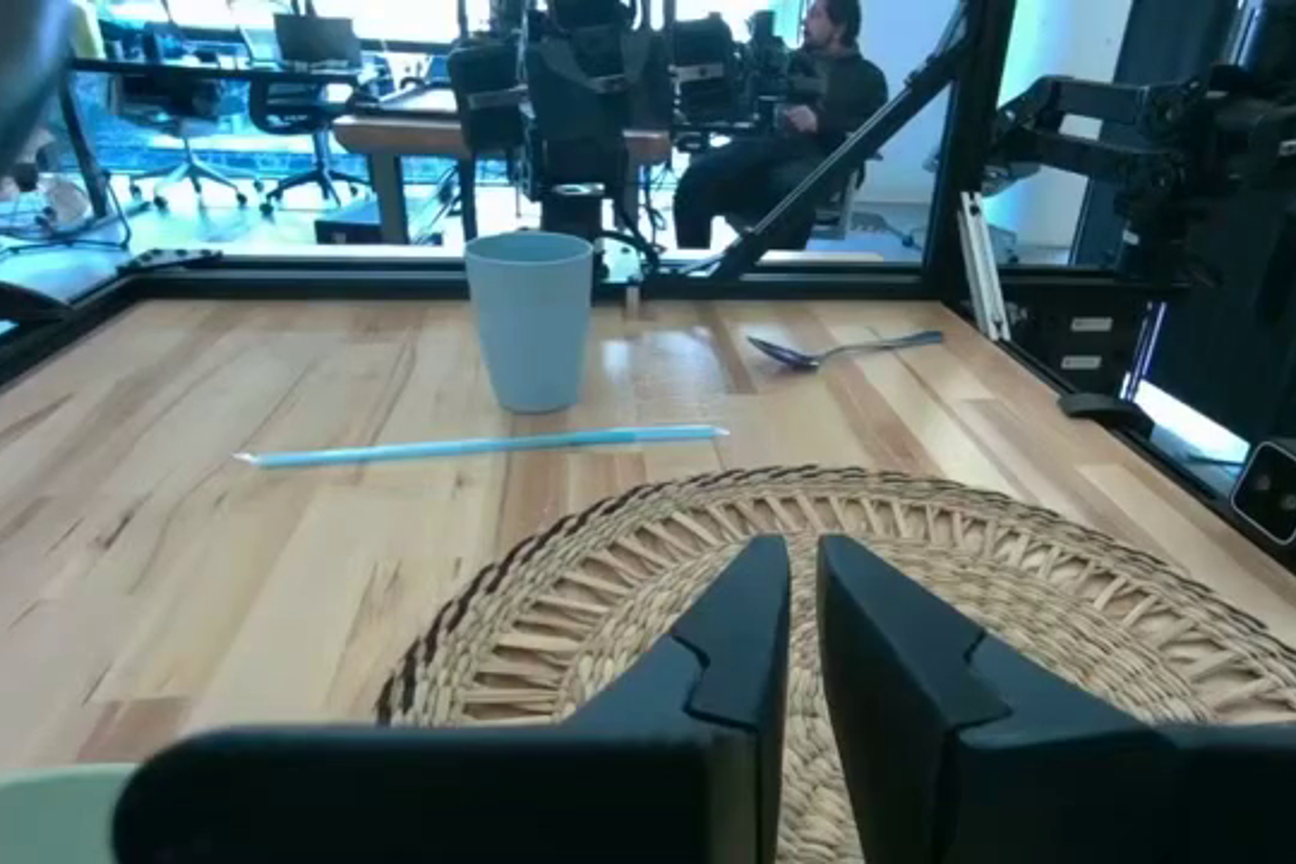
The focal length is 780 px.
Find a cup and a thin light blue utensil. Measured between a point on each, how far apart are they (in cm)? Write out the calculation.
Cup: pixel (529, 265), depth: about 45.6 cm
Thin light blue utensil: pixel (630, 433), depth: about 48.8 cm
Gap across the image: about 11.3 cm
Depth gap = 48.8 - 45.6 = 3.2 cm
Total distance = sqrt(gap across the image^2 + depth gap^2) = sqrt(11.3^2 + 3.2^2) = 11.7 cm
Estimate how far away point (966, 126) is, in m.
0.70
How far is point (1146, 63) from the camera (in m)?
2.63
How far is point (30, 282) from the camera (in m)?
0.60
